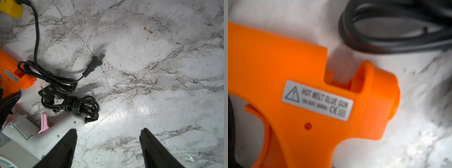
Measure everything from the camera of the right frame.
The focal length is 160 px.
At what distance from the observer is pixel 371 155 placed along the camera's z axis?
90 mm

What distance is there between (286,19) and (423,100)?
0.246 ft

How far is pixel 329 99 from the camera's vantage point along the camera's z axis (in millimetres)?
67

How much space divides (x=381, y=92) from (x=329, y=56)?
2.8 centimetres

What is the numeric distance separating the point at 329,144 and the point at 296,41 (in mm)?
44

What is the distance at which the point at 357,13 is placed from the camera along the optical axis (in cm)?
7.6

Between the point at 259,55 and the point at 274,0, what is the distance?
0.028m

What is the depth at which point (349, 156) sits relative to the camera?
0.089 m

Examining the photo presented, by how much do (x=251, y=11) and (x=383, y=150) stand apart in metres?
0.094

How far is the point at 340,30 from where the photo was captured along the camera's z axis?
0.076 metres

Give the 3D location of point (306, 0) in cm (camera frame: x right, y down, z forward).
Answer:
(-1.6, -3.7, 7.5)

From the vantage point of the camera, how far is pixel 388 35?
3.17 inches

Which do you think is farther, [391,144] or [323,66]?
[391,144]

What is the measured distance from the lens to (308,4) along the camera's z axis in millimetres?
75

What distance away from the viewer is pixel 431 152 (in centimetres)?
9.3

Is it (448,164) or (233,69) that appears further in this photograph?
(448,164)

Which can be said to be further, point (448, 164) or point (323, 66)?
point (448, 164)

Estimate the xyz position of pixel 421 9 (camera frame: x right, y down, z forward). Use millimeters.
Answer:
(33, -30, 78)

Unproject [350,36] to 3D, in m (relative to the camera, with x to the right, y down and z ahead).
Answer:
(0.004, -0.019, 0.073)

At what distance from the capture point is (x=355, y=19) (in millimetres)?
76
